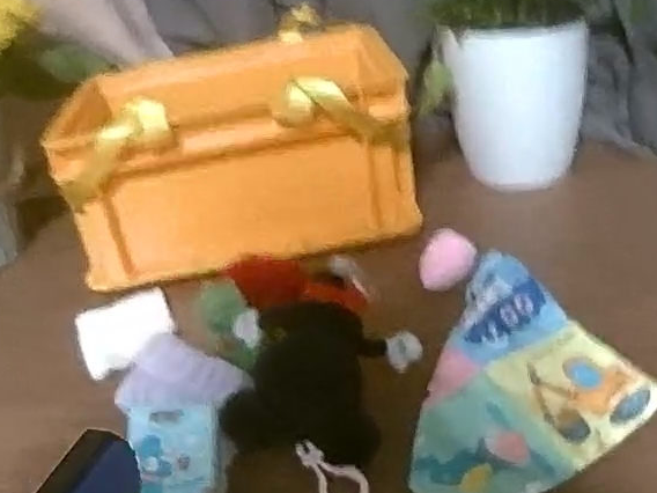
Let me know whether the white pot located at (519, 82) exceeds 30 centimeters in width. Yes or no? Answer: No.
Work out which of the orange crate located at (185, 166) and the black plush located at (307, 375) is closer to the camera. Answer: The black plush.
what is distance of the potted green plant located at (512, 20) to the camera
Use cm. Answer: Around 61.2 centimeters.
